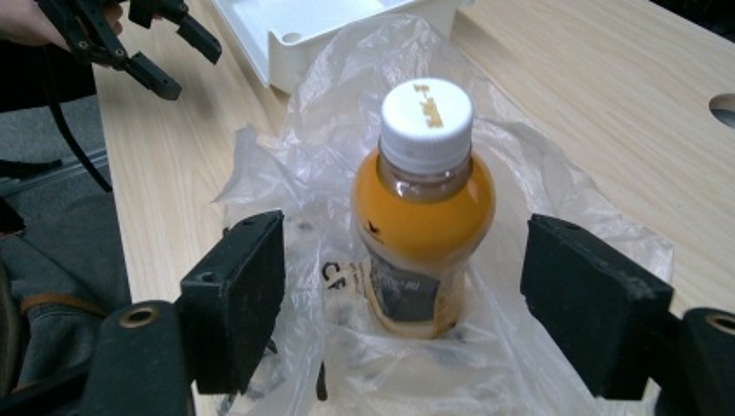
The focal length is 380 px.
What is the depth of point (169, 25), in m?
0.478
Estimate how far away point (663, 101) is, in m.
0.346
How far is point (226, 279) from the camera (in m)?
0.068
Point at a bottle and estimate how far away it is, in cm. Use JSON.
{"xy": [422, 186], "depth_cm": 13.1}
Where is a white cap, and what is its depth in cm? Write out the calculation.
Location: (427, 104)
Edge pixels: (424, 174), (428, 79)
Apparent size = sqrt((428 - 424)^2 + (174 - 79)^2) = 95 px
True size ≈ 3.3 cm
Depth = focal length * true size / apparent size = 380 * 3.3 / 95 = 13.2 cm
